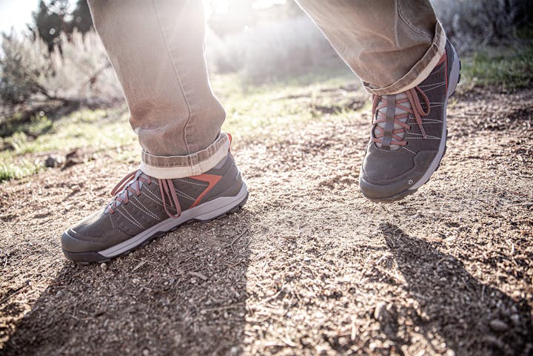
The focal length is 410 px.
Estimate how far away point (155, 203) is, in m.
0.615
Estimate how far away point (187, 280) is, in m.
0.540
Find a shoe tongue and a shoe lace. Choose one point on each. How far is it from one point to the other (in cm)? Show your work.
Shoe tongue: pixel (396, 113), depth ≈ 59.0 cm
Shoe lace: pixel (135, 189), depth ≈ 61.4 cm
Offset across the image ≈ 39.8 cm
Depth offset = 61.4 − 59.0 = 2.4 cm
Distance = √(offset across the image² + depth offset²) = √(39.8² + 2.4²) = 39.9 cm
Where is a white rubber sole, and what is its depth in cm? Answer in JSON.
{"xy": [185, 216], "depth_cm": 64.0}
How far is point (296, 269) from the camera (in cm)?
53.3
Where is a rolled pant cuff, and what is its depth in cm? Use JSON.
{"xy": [185, 161], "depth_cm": 58.7}
